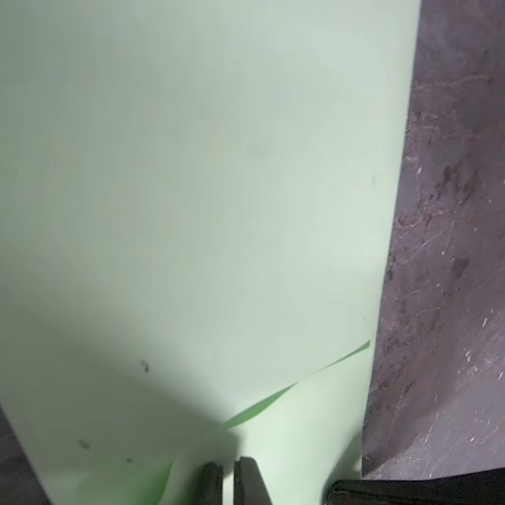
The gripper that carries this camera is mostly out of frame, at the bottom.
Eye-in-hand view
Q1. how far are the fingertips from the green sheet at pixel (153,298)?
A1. 5.6 cm

